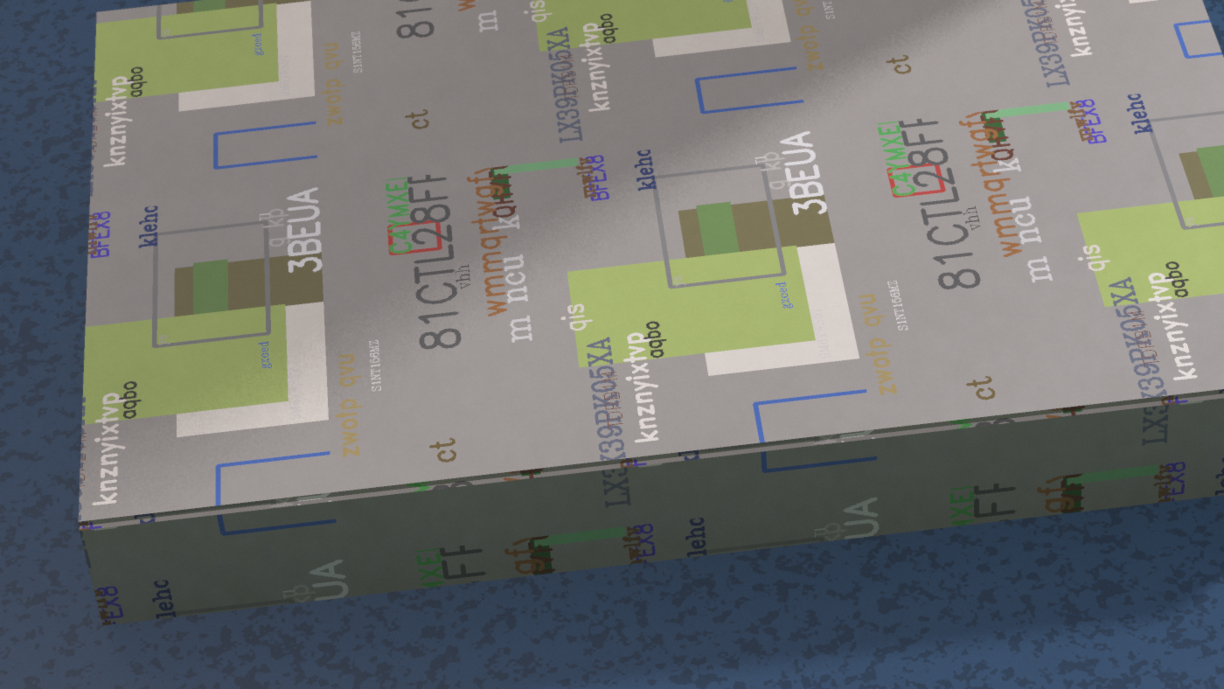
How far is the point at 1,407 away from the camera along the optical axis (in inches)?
23.40

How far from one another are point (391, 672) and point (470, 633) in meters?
0.014

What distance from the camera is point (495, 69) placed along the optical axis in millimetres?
618

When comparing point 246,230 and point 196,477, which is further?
point 246,230

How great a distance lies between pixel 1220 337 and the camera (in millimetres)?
552

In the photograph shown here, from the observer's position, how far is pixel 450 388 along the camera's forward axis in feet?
1.824

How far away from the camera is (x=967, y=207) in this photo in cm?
58.0

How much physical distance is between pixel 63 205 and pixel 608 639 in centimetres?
15.3

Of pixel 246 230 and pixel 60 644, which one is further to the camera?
pixel 246 230

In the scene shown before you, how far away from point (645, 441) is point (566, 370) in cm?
2.2

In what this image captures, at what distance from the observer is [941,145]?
1.946 feet

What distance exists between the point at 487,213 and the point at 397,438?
56 mm

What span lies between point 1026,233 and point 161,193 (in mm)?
149

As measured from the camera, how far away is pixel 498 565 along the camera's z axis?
1.813 feet

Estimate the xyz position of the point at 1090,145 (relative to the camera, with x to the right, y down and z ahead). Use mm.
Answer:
(82, -34, 590)

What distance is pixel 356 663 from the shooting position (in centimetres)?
54.3

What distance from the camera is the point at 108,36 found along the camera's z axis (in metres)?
0.635

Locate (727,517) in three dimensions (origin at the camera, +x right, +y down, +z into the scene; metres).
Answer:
(0.018, 0.027, 0.550)

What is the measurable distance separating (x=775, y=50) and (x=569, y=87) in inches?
1.47

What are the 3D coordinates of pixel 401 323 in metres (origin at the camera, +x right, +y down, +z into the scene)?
(-0.035, -0.003, 0.569)
